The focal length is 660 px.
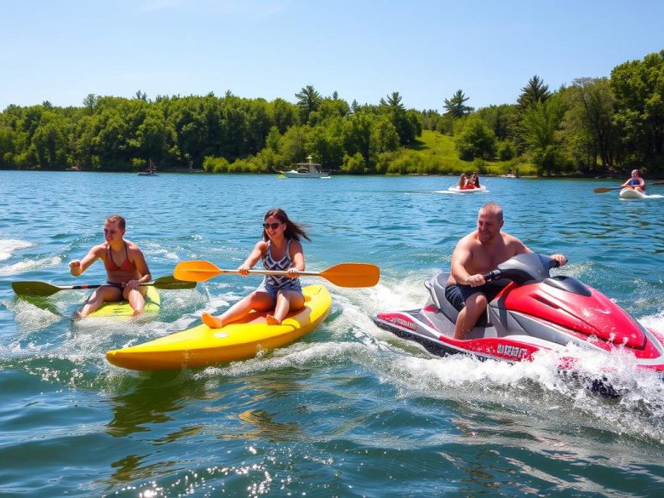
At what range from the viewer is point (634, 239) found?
15.0 m

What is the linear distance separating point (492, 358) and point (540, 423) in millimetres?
1148

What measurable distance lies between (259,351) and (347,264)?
179cm

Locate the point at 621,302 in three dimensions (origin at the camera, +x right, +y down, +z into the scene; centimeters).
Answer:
(371, 69, 871)

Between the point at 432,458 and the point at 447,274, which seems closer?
the point at 432,458

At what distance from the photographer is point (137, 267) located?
8.26 metres

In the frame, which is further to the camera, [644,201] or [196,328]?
[644,201]

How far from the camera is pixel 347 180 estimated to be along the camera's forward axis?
62.1m

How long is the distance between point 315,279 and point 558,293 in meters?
5.47

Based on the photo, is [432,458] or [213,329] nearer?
[432,458]

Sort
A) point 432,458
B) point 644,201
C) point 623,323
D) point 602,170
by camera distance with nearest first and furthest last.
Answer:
point 432,458 → point 623,323 → point 644,201 → point 602,170

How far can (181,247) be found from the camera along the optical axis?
14.7 metres

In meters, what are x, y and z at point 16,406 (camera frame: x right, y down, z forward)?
(-2.45, 1.22, 5.00)

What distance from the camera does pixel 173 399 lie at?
5.28m

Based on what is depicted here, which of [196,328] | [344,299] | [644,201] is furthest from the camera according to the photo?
[644,201]

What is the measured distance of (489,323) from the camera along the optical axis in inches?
243

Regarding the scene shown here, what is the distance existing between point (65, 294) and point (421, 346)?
212 inches

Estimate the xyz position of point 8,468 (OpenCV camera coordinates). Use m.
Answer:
(-1.98, 1.34, 3.93)

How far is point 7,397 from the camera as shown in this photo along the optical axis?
5.21 m

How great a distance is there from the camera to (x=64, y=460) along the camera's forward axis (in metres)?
4.06

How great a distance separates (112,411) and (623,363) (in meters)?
3.87

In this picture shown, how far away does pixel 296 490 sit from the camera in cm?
372

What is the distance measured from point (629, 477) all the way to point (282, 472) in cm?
199
